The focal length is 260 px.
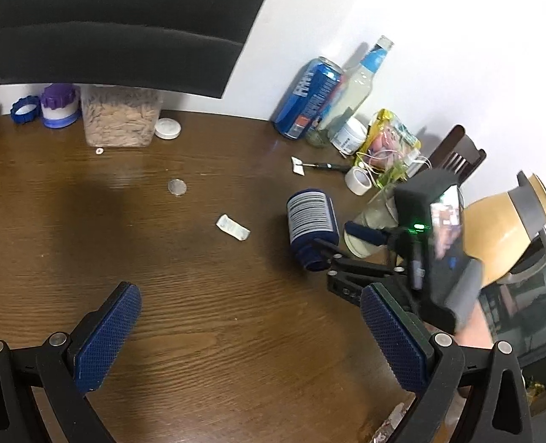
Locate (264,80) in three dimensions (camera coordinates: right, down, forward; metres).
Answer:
(-0.011, -0.238, 0.393)

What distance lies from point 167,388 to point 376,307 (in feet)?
0.66

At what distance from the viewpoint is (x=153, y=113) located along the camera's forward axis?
26.8 centimetres

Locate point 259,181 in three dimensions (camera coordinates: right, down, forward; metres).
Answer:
(-0.019, -0.058, 0.377)

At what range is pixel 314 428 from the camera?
0.739 ft

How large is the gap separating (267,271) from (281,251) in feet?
0.12

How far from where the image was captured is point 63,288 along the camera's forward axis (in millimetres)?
181

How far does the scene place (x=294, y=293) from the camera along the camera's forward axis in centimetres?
30.8

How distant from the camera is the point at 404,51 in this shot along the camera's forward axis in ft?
1.32

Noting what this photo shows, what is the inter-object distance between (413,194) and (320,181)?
11.61 inches

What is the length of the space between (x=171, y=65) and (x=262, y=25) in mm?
197

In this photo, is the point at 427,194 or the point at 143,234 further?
the point at 143,234

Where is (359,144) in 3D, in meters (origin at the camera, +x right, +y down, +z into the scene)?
(0.193, -0.166, 0.532)

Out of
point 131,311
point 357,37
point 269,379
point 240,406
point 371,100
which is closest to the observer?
point 131,311

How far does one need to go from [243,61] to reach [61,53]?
10.91 inches

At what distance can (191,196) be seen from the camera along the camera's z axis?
0.31 m

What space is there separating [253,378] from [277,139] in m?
0.38

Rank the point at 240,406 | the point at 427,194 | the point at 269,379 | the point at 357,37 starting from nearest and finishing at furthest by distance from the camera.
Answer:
the point at 427,194 < the point at 240,406 < the point at 269,379 < the point at 357,37

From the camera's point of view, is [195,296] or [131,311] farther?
[195,296]

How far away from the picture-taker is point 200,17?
0.15 metres

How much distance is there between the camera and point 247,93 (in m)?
0.41

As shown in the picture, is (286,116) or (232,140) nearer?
(232,140)

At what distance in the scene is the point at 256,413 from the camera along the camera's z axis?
8.30 inches
